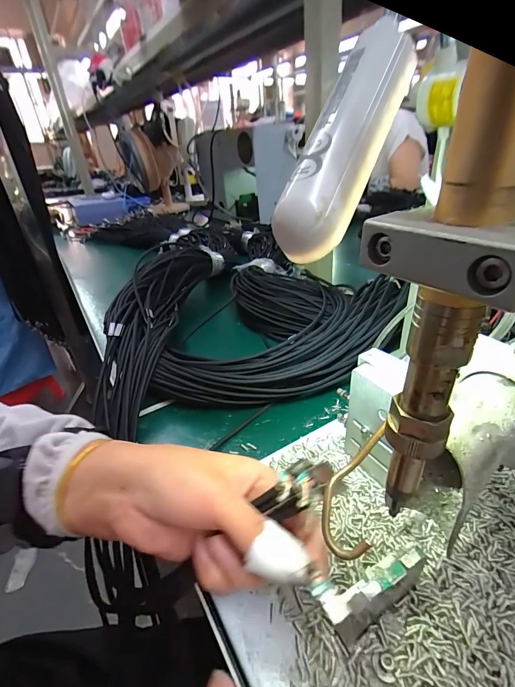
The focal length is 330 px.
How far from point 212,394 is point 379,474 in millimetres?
164

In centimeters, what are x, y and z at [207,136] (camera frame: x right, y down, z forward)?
(-15.9, -66.2, 106.8)

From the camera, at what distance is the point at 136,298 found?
16.70 inches

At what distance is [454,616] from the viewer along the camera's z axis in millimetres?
171

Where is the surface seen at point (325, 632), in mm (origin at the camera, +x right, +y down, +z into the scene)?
(36, 151, 175)

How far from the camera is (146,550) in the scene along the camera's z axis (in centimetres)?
18.1

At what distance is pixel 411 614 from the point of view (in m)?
0.173

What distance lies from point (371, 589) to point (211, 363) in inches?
8.97

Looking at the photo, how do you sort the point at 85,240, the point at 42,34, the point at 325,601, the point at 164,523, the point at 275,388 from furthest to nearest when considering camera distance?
the point at 42,34
the point at 85,240
the point at 275,388
the point at 164,523
the point at 325,601

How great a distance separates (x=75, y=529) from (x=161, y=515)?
2.57 inches

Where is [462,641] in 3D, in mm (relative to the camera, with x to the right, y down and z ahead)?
(101, 146, 164)

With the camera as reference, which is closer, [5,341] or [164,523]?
[164,523]

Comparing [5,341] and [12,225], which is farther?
[5,341]

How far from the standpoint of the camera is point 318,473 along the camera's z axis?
17.0cm

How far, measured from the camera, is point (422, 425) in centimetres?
10.6

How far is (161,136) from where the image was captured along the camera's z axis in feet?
4.325

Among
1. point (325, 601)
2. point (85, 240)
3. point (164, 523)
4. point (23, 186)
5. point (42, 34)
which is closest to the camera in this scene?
point (325, 601)

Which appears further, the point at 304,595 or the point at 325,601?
the point at 304,595

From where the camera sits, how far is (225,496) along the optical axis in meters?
0.172

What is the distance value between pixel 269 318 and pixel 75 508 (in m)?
0.318

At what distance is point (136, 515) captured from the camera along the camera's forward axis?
179 millimetres

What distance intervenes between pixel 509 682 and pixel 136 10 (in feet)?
4.175
